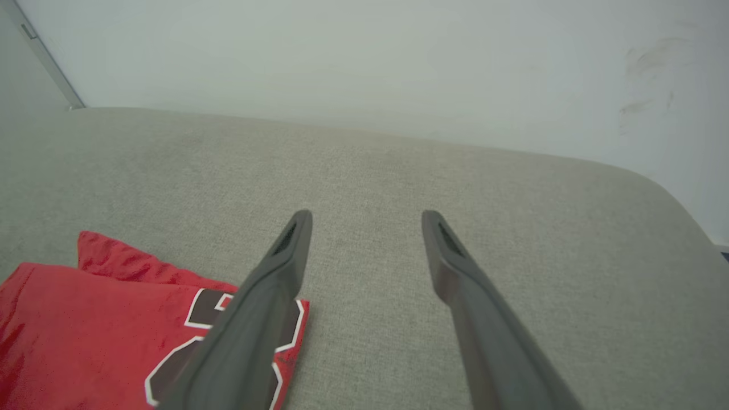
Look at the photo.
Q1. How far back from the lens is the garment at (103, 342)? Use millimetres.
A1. About 186 millimetres from the camera.

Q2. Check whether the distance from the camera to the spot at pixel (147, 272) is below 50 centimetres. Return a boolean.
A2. true

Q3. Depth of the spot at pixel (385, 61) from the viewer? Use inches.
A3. Somewhere near 21.4 inches.

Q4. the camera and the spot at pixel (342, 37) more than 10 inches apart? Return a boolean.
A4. true

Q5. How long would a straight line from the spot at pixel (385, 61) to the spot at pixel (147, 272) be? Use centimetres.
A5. approx 51.2 centimetres

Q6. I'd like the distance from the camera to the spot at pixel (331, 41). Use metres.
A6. 0.540 metres, roughly.

